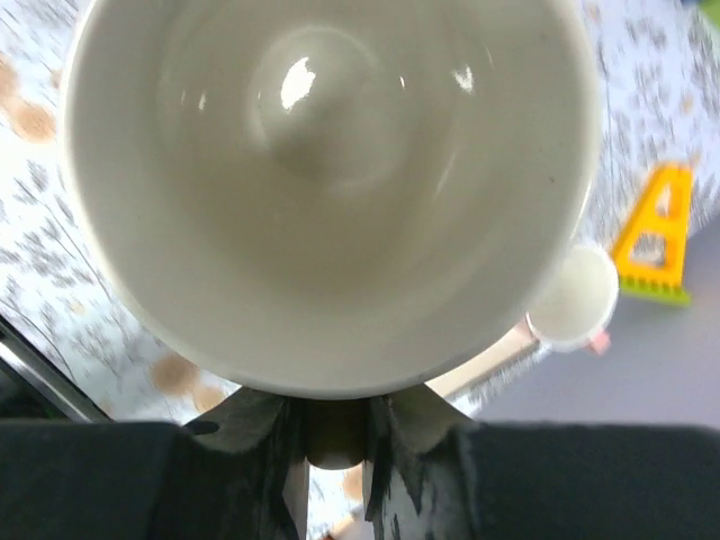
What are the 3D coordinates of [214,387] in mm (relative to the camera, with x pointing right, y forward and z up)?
(-128, 419, -103)

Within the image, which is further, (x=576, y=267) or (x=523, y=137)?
(x=576, y=267)

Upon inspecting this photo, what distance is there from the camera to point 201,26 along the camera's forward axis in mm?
98

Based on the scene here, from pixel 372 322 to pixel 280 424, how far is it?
31 mm

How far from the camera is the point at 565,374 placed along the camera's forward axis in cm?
52.1

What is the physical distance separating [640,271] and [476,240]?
1.593ft

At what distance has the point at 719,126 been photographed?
1.706ft

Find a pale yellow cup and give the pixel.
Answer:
(331, 169)

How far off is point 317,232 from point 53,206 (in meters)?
0.319

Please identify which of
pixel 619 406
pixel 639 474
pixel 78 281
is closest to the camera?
pixel 639 474

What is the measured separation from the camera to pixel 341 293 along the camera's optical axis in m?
0.111

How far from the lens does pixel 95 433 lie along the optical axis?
0.033 meters

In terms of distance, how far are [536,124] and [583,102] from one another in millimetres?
14

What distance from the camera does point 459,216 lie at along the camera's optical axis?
11.2cm

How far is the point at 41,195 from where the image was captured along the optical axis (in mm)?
351

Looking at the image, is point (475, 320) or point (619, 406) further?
point (619, 406)

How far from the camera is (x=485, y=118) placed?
0.349ft

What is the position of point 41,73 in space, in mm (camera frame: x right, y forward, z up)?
(-228, 336, 140)
